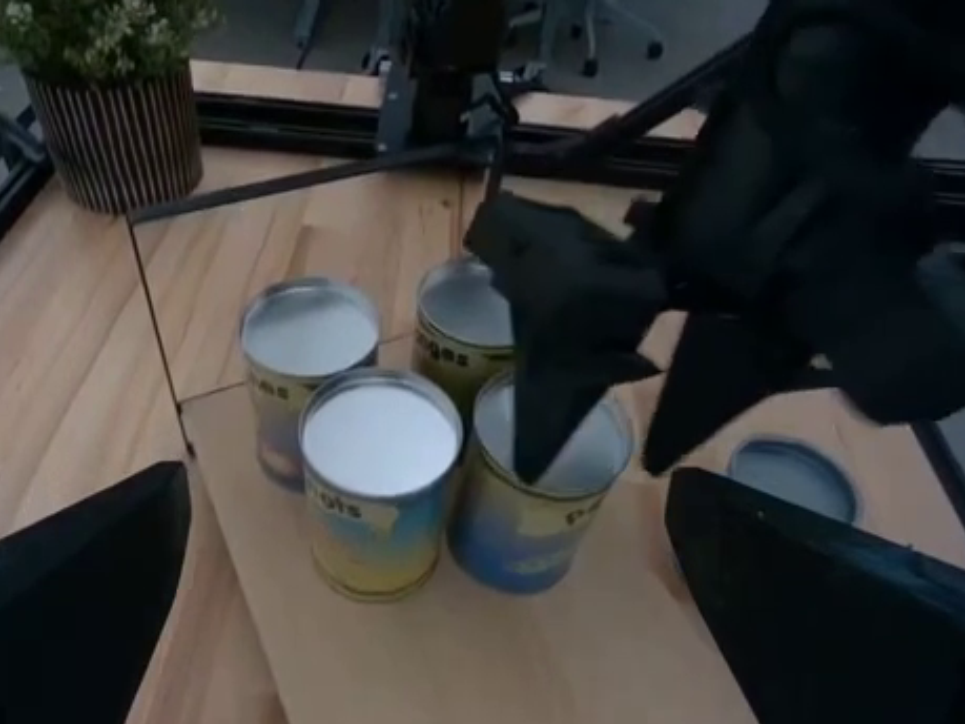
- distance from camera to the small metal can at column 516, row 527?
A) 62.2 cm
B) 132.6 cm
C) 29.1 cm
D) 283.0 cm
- C
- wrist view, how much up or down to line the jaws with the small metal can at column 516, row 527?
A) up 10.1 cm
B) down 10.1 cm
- B
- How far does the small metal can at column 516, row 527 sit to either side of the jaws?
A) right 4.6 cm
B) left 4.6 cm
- A
